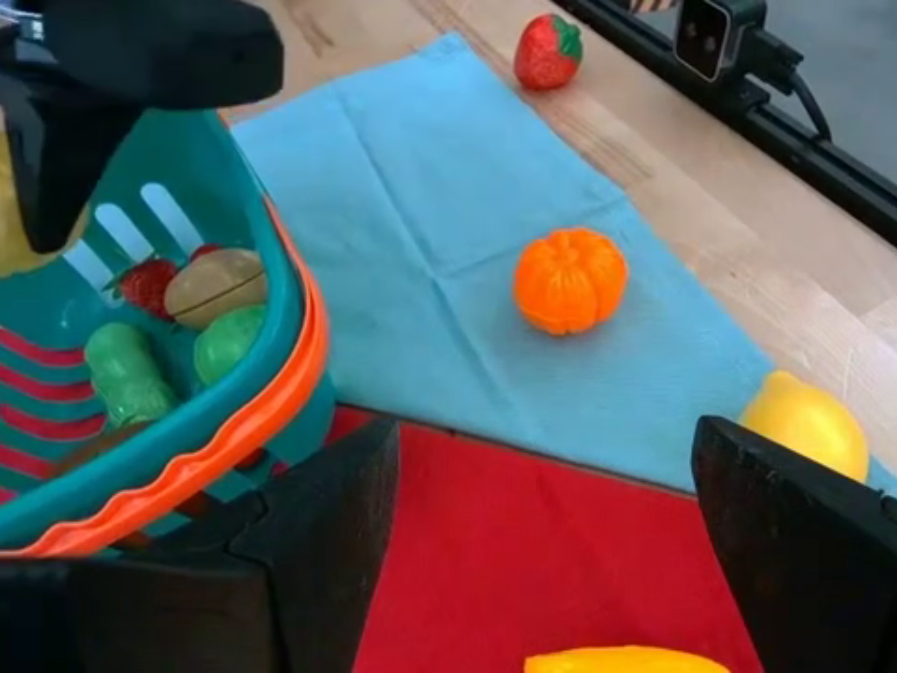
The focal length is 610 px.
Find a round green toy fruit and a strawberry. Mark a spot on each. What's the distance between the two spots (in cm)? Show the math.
Round green toy fruit: at (225, 339), depth ≈ 26.2 cm
Strawberry: at (546, 55), depth ≈ 39.1 cm
Difference in the image plane ≈ 23.8 cm
Depth difference = 39.1 - 26.2 = 12.9 cm
Straight-line distance = √(difference in the image plane² + depth difference²) = √(23.8² + 12.9²) = 27.1 cm
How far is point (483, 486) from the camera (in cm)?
25.0
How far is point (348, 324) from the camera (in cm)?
31.9
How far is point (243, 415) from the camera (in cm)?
19.3
